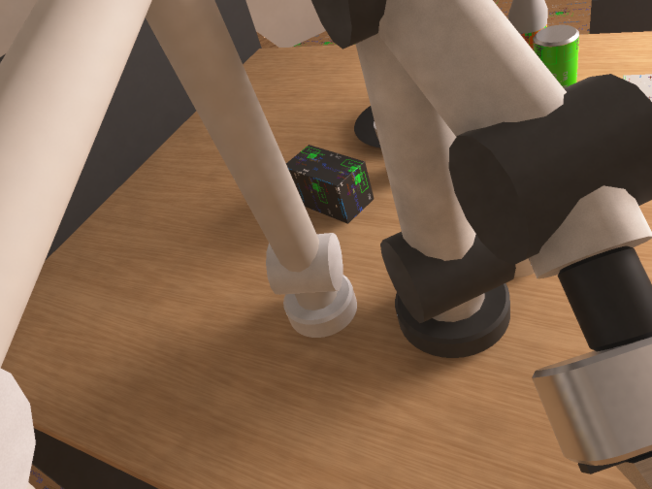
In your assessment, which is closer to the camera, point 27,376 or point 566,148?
point 566,148

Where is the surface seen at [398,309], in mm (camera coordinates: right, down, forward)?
(87, 78, 679)

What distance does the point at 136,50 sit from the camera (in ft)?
3.658

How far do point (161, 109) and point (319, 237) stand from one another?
69.1 centimetres

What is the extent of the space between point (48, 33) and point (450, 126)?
27.8 cm

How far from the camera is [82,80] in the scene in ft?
0.912

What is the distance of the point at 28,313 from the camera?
90.1 cm

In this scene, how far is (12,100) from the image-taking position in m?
0.252

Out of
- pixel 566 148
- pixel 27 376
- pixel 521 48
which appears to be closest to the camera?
pixel 566 148

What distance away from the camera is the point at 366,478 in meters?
0.573

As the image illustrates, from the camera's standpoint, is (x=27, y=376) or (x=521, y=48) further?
(x=27, y=376)

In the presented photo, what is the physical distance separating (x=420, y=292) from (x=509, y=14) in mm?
589

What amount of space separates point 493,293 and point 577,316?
0.893 feet

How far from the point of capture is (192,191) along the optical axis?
1045mm

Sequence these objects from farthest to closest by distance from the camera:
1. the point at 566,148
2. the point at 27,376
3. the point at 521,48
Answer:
1. the point at 27,376
2. the point at 521,48
3. the point at 566,148

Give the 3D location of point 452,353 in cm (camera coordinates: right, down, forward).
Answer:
(14.4, 12.4, 64.1)

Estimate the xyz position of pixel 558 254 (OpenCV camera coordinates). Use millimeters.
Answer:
(154, 7, 376)

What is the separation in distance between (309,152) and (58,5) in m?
0.622

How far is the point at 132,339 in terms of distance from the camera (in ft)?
2.626

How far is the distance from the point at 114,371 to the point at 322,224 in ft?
1.223

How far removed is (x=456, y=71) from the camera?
15.60 inches

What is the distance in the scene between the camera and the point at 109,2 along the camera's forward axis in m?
0.305
